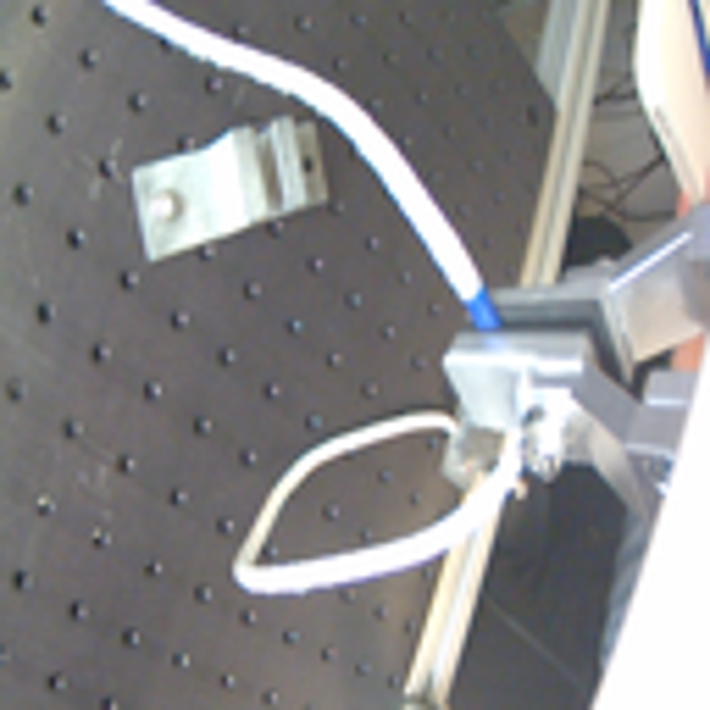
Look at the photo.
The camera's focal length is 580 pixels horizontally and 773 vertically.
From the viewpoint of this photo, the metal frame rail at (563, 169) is 40.2 centimeters away.
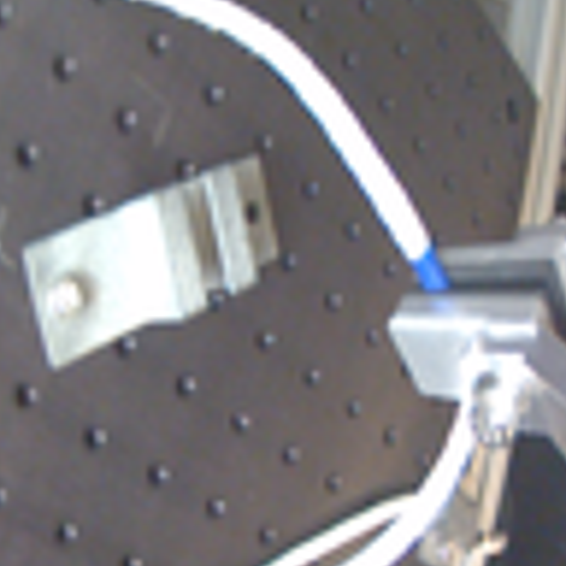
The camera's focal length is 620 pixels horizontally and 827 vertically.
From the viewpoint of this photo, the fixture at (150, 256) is 17.1 centimeters away.
